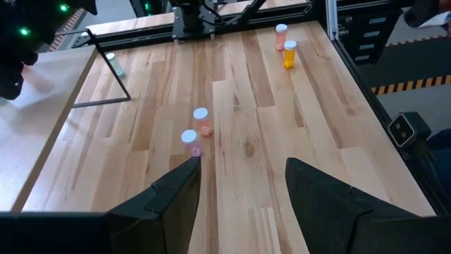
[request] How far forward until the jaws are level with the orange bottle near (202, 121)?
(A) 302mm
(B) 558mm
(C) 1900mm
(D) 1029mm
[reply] A
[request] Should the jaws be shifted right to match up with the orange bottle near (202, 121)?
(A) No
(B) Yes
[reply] A
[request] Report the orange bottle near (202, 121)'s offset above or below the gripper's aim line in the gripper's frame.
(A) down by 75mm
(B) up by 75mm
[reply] A
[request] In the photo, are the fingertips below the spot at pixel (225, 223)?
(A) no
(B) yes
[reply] A
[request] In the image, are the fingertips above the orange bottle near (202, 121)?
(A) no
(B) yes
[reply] A
